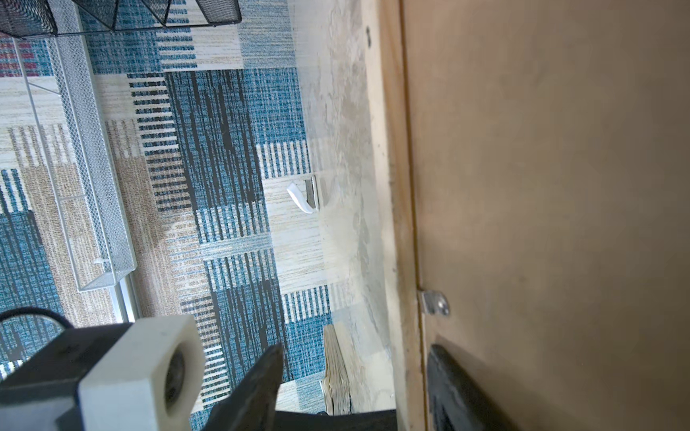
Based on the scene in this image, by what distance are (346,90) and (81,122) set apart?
0.538 m

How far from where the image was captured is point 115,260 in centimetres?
51.4

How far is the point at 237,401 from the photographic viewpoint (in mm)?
71

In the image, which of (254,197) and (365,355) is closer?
(365,355)

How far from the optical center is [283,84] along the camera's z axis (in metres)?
0.567

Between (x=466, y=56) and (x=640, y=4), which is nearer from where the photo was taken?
(x=640, y=4)

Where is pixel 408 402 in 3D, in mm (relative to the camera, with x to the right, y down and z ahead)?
(26, 71, 111)

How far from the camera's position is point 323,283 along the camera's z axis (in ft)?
2.163

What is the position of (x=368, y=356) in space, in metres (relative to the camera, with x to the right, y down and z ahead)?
(0.024, 0.132, 0.274)

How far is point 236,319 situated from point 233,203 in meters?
0.248

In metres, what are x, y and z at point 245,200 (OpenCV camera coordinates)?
(-0.213, -0.031, 0.588)

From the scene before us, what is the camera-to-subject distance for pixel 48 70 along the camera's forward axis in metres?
0.480

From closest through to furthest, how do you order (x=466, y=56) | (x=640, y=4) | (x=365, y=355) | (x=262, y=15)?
(x=640, y=4) < (x=466, y=56) < (x=365, y=355) < (x=262, y=15)

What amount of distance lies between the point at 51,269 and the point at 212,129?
38.4cm

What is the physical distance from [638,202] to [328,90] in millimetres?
251

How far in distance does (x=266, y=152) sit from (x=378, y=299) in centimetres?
46.3

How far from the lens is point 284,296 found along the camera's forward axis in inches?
25.29

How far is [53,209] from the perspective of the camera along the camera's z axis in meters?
0.516

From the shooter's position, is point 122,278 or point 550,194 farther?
point 122,278

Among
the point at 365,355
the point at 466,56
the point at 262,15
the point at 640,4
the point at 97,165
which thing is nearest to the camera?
the point at 640,4

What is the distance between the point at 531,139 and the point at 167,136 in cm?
63.4

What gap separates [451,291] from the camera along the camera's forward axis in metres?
0.083

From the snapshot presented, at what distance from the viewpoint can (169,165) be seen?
546mm
